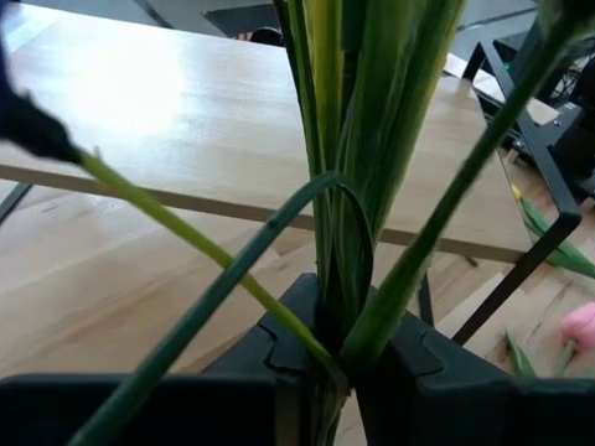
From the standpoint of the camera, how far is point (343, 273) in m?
0.087

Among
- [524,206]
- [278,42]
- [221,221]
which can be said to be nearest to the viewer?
[221,221]

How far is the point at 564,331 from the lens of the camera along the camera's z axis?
347mm

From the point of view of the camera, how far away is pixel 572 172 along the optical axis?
1.623 feet

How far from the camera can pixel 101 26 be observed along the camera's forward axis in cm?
32.6

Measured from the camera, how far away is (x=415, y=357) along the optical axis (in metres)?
0.064

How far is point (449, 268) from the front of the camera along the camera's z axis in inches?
15.62

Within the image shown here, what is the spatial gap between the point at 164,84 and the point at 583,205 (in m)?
0.490

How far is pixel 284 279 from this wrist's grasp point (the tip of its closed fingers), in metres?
0.257

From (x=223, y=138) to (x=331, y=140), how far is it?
0.568ft

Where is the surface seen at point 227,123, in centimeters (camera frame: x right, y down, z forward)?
(-4.5, -6.4, 25.7)

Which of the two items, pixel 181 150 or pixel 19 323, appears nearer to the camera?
pixel 181 150

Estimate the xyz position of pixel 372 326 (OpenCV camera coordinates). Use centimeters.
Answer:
(1.4, 1.9, 7.4)

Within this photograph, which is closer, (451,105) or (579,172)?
(451,105)

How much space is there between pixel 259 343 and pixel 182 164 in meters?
0.176

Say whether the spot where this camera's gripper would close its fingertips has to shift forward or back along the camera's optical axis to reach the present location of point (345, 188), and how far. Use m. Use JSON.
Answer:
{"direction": "back", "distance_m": 0.028}

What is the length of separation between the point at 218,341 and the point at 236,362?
0.268m

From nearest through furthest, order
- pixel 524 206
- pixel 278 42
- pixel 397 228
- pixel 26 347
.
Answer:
pixel 397 228 < pixel 26 347 < pixel 524 206 < pixel 278 42

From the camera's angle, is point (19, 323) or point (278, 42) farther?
point (278, 42)

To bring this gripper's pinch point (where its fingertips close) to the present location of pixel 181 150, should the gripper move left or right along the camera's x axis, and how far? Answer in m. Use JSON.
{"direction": "left", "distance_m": 0.078}

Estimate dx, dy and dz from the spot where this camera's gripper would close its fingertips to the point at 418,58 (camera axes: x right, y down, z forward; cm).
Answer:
(1.2, -5.1, -3.3)

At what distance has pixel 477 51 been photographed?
0.329 meters

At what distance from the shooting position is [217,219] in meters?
0.402

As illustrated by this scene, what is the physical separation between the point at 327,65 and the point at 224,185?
14.7 cm

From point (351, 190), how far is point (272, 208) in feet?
0.428

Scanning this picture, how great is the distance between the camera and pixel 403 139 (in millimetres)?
82

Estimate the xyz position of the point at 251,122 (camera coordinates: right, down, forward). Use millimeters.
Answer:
(-30, -66, 262)
